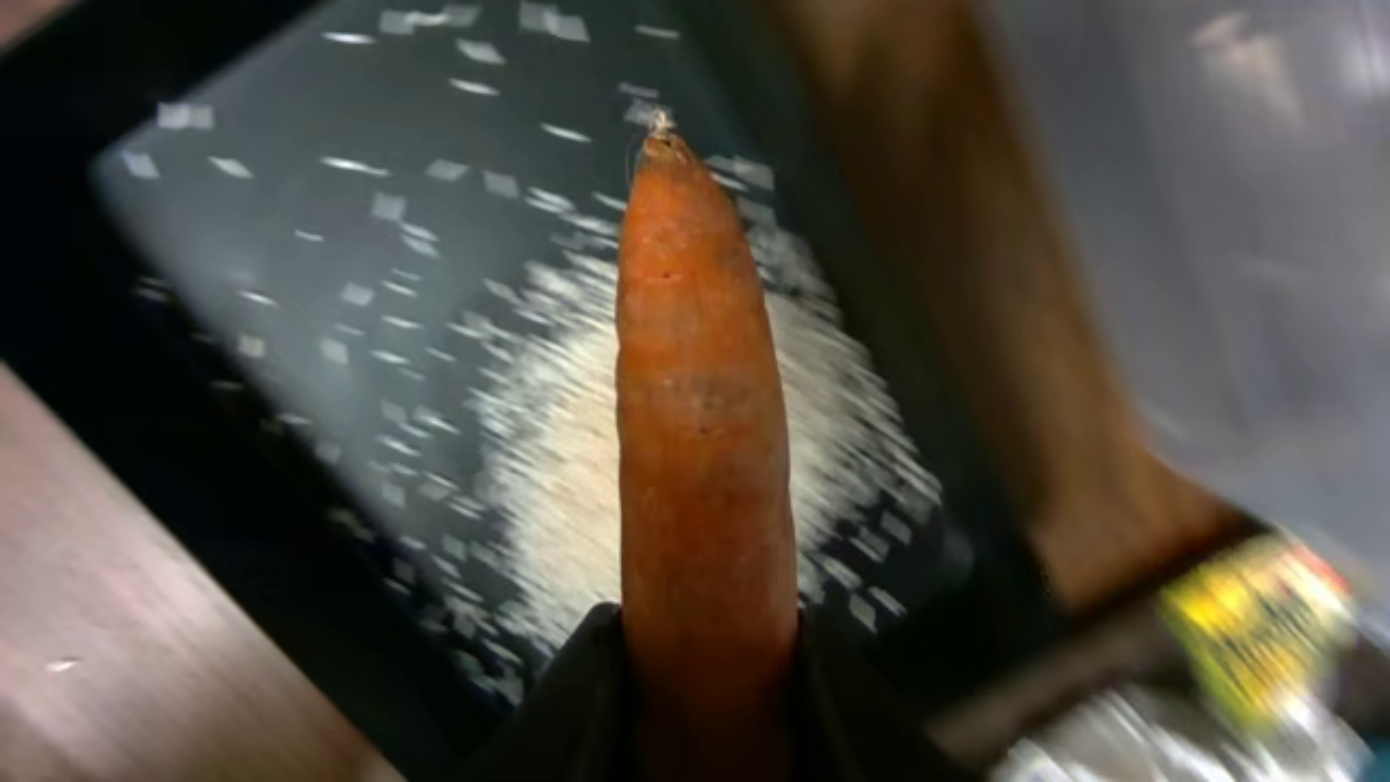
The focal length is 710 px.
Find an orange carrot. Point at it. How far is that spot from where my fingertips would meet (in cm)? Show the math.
Where the fingertips would meet: pixel (692, 642), depth ~ 9.5 cm
Orange carrot: pixel (702, 413), depth ~ 7.9 cm
Forward = object depth - fingertip depth = 7.9 - 9.5 = -1.6 cm
Right of the fingertips ~ 0.1 cm
Down from the fingertips ~ -3.1 cm
Distance = sqrt(forward**2 + right**2 + down**2) = sqrt((-1.6)**2 + 0.1**2 + (-3.1)**2) = 3.5 cm
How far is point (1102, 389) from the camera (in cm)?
23.3
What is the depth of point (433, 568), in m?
0.225
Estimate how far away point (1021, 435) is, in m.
0.235
